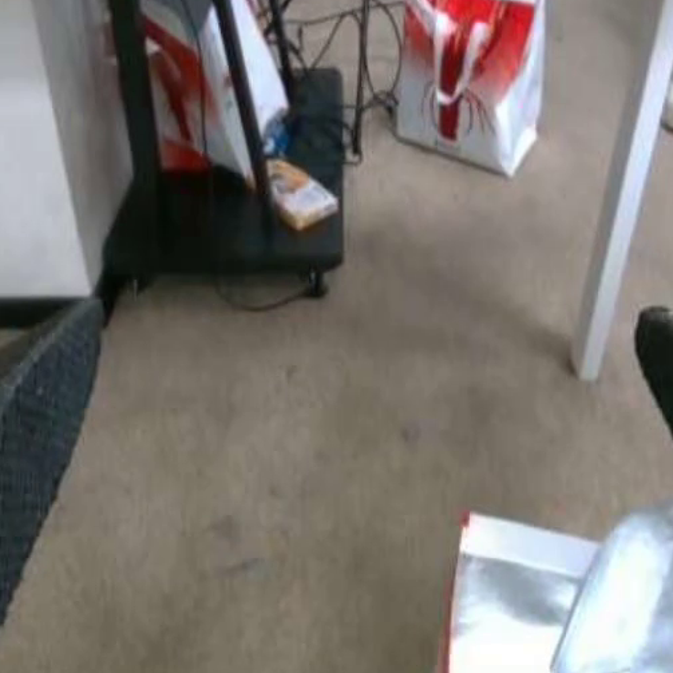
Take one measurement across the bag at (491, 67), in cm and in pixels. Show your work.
True span ≈ 30.8 cm
Edges: (402, 60), (542, 71)
Apparent span = √((542 − 402)² + (71 − 60)²) = 140 px
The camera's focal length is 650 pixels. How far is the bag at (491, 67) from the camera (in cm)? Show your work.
Depth = focal length × true span / apparent span = 650 × 30.8 / 140 = 143.0 cm
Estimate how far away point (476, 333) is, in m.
1.095
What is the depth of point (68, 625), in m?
0.752
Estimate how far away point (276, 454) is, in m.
0.923
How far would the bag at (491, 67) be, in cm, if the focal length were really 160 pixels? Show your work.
Depth = focal length × true span / apparent span = 160 × 30.8 / 140 = 35.2 cm
